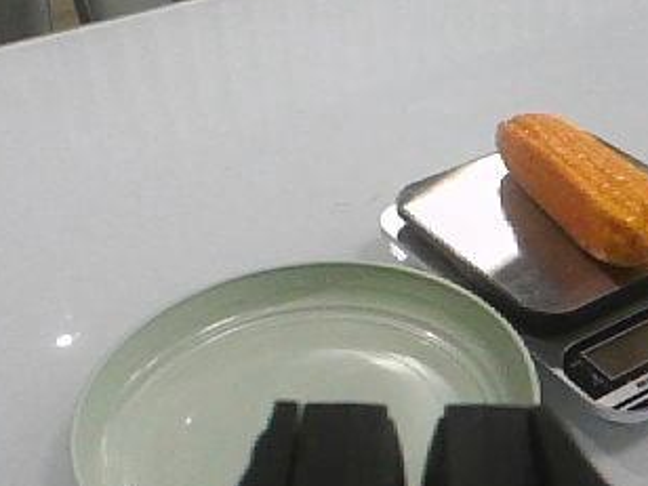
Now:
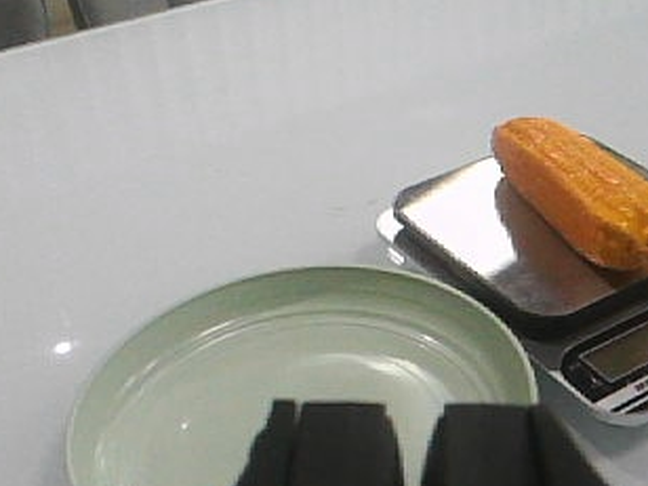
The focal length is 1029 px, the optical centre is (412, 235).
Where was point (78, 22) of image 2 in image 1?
[81, 14]
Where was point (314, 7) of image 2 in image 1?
[317, 2]
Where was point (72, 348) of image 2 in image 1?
[74, 341]
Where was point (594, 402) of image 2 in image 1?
[595, 400]
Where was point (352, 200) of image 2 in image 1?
[355, 196]
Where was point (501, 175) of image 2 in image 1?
[506, 171]
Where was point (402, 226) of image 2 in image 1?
[405, 222]
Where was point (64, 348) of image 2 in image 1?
[65, 341]
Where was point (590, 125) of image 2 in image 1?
[592, 121]
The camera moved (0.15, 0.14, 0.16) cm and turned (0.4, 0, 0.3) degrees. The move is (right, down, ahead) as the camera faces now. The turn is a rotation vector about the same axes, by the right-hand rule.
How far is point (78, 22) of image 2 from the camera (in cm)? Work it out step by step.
In image 1: (81, 14)
Lens distortion: small
Without the rotation = (81, 14) rotated by (-0.4, 0, -0.3) degrees = (80, 23)
Disparity in x = 80 − 78 = 2 px, too small to triangulate
Estimated depth ≈ 109.3 cm
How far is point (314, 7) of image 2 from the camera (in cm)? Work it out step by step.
In image 1: (317, 2)
Lens distortion: small
Without the rotation = (317, 2) rotated by (-0.4, 0, -0.3) degrees = (316, 10)
Disparity in y = 10 − 7 = 3 px, too small to triangulate
Estimated depth ≈ 91.8 cm
